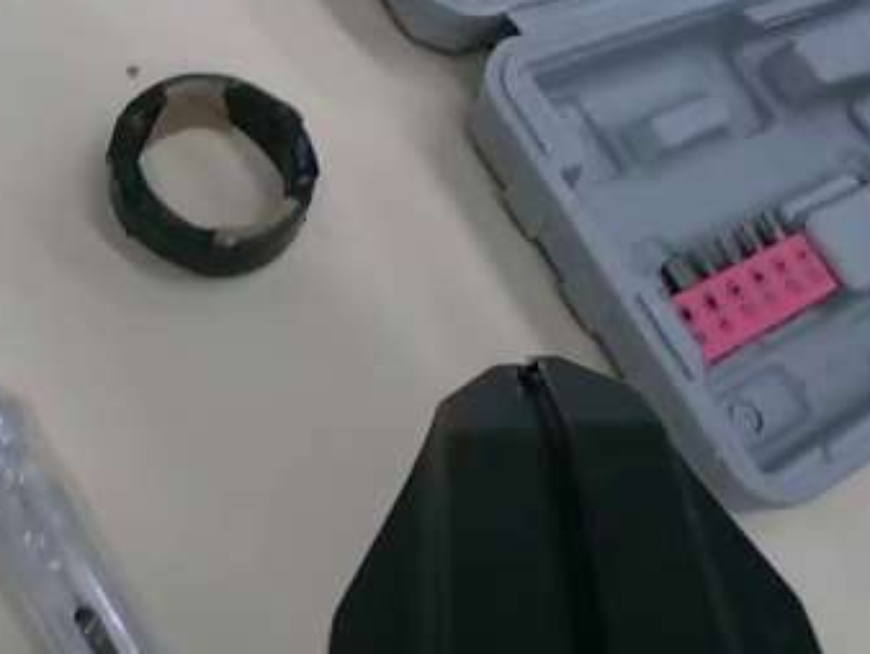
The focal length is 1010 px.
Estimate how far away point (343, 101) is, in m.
0.238
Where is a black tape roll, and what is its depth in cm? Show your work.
Pixel: (189, 99)
Edge pixels: (111, 139), (309, 205)
Size in pixels = √((309 − 111)² + (205 − 139)²) = 209 px
True size ≈ 4.2 cm
Distance = focal length × true size / size in pixels = 1010 × 4.2 / 209 = 20.3 cm
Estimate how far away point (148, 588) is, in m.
0.181
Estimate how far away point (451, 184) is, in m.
0.235
